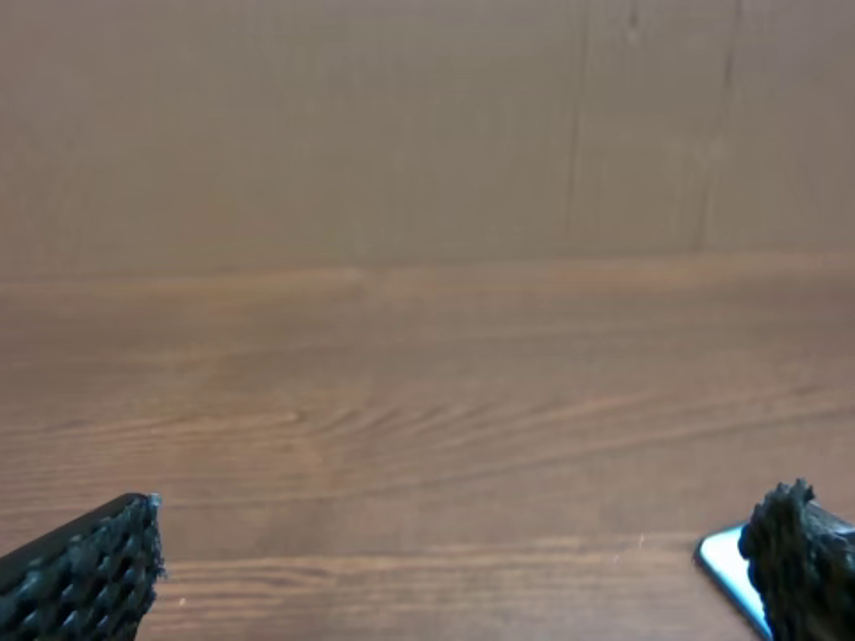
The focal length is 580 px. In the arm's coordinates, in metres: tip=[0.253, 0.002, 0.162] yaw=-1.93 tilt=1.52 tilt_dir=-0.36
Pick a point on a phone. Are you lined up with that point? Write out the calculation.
Phone: at (724, 563)
Where the gripper would land if lowered vertically: below the picture
Error right in the picture: about 0.138 m
Error up in the picture: about 0.122 m
Picture right, in the arm's axes = (cos(yaw), sin(yaw)) = (cos(-1.93), sin(-1.93)) = (-0.352, -0.936)
Picture up, in the arm's axes = (-sin(yaw), cos(yaw)) = (0.936, -0.352)
Move = error right * picture right + error up * picture up = 0.138 * (-0.352, -0.936) + 0.122 * (0.936, -0.352) = (0.066, -0.172) m
Target = tip + move = (0.253, 0.002) + (0.066, -0.172) = (0.319, -0.170) m
Distance to move = sqrt(0.066^2 + (-0.172)^2) = 0.184 m
Lined up (within 0.02 m)? 0.184 >= 0.02, so no
